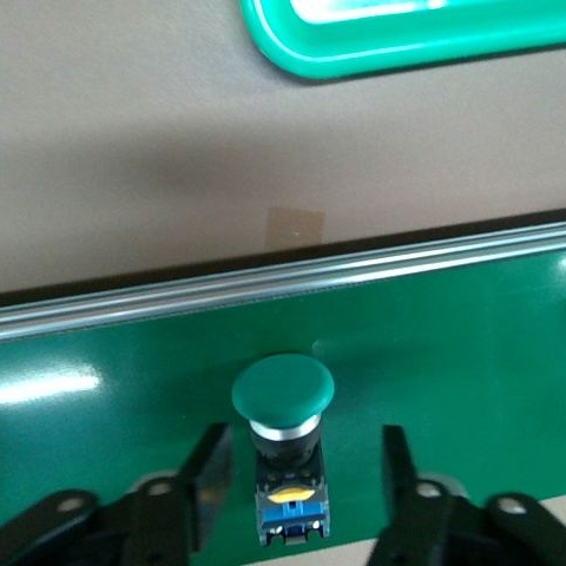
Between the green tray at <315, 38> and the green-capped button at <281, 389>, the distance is 6 inches.
